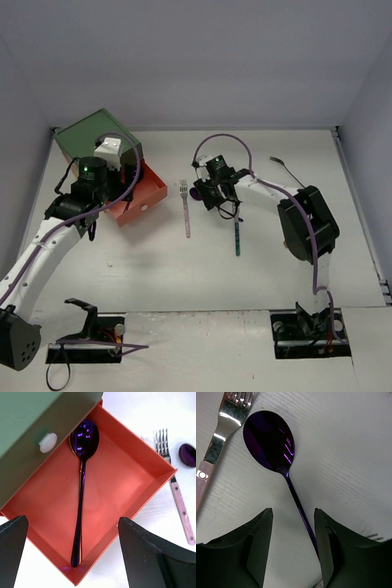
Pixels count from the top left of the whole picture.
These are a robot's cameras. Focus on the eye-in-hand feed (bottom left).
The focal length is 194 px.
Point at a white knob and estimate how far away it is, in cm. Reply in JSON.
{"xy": [47, 442], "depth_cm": 17.9}
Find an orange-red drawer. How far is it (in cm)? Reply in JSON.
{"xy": [121, 481], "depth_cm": 29.3}
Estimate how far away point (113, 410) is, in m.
0.387
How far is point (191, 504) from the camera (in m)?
0.352
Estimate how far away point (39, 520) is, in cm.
28.3
